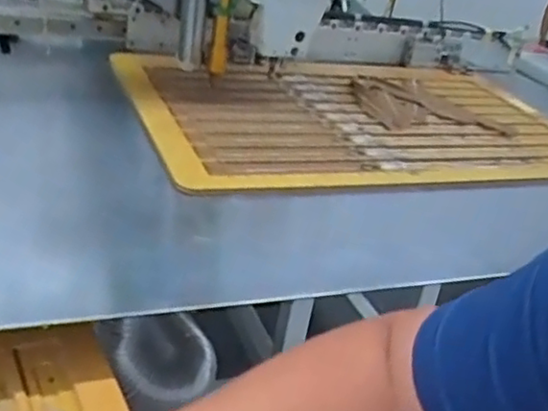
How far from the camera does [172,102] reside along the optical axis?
2.929ft

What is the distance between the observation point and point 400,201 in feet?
2.536

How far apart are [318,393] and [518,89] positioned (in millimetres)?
1192

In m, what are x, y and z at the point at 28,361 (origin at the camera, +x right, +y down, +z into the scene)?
(-0.190, 0.121, 0.530)

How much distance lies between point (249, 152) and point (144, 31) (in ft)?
1.244

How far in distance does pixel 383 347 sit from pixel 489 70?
1.010 m

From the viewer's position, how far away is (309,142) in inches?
33.77

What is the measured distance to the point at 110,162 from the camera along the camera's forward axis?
0.744 metres

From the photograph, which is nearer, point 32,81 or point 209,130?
point 209,130

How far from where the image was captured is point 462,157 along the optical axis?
0.875 m

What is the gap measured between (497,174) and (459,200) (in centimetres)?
8.9

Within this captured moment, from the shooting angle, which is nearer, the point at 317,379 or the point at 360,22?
the point at 317,379

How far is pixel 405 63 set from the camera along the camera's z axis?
1223 millimetres

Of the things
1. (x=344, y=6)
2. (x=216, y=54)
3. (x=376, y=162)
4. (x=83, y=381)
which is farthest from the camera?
(x=344, y=6)

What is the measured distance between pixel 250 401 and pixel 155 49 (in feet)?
2.605

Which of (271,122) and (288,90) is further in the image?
(288,90)

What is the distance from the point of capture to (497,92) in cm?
117.2

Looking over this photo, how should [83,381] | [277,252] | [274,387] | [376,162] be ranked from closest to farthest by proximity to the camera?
[274,387] → [83,381] → [277,252] → [376,162]

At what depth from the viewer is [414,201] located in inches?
30.71

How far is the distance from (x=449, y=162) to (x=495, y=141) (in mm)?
135

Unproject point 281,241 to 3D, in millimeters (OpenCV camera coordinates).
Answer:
(8, 36, 672)

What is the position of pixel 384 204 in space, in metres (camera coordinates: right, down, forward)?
(0.126, -0.002, 0.760)

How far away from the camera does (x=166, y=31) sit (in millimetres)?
1057
